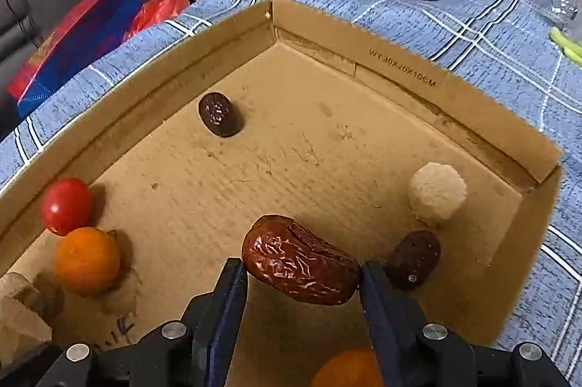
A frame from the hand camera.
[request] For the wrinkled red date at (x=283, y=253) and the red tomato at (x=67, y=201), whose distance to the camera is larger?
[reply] red tomato
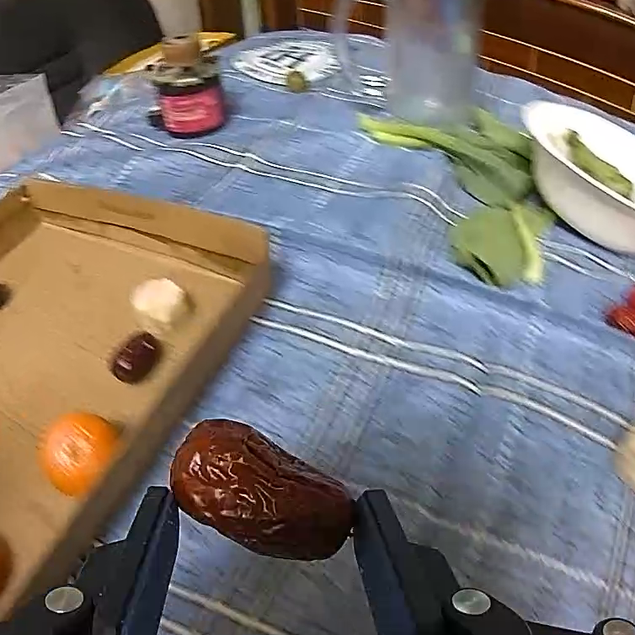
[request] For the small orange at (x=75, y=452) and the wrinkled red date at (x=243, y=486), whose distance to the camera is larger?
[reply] small orange
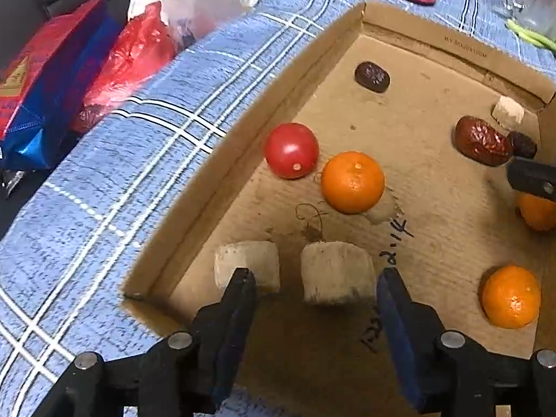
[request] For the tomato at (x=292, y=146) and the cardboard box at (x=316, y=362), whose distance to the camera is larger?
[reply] tomato
